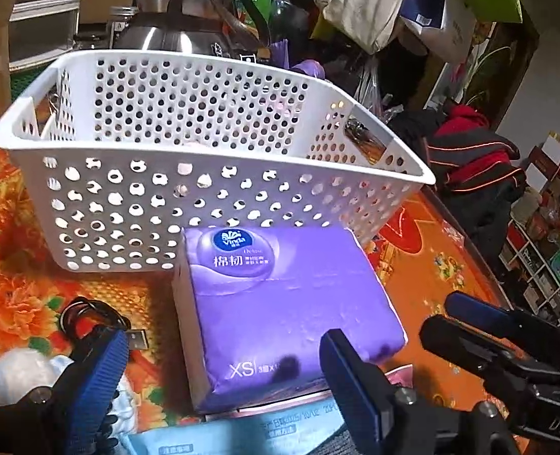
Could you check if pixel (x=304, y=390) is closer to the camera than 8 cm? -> No
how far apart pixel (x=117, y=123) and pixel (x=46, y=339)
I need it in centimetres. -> Around 24.0 cm
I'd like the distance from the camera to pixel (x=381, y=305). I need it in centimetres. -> Around 18.0 cm
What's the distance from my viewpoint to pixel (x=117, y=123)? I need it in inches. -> Around 11.6 in
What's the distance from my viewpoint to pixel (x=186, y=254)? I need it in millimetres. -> Around 159 mm
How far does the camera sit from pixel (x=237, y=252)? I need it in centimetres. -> Around 16.7 cm
